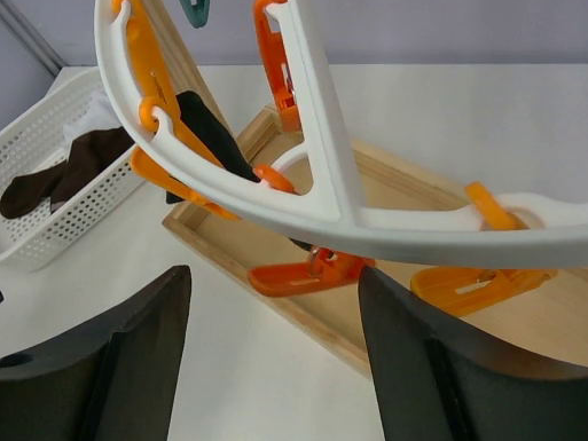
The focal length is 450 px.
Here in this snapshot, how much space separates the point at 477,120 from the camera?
2.039 ft

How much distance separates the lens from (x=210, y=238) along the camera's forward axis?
61.6 centimetres

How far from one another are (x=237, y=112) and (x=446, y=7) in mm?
342

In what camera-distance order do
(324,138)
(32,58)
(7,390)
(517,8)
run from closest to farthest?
1. (7,390)
2. (324,138)
3. (517,8)
4. (32,58)

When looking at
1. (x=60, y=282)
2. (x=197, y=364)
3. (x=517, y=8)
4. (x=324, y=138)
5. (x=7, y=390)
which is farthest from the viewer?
(x=60, y=282)

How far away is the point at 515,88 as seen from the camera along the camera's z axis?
63.4 cm

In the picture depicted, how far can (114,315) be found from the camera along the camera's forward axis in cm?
10.0

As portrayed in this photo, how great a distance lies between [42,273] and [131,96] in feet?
1.97

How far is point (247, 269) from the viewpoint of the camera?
1.754 ft

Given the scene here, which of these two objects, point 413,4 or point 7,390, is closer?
point 7,390

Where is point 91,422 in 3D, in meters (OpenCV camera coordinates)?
(-0.033, 0.033, 0.072)

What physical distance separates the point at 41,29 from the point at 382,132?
69.1cm

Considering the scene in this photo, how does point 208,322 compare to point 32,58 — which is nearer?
point 208,322

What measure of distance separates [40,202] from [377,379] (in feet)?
2.47

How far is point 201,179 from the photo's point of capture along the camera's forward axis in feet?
0.47

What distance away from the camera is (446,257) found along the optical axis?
119mm

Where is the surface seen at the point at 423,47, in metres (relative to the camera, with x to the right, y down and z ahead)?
(0.194, -0.260, 0.677)

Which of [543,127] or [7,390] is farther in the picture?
[543,127]

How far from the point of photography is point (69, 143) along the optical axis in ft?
2.47

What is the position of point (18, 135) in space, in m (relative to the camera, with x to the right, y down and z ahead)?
(-0.459, -0.142, 0.727)

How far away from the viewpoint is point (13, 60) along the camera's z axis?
0.84m

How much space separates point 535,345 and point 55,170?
2.424ft

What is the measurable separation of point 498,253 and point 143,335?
0.09 metres
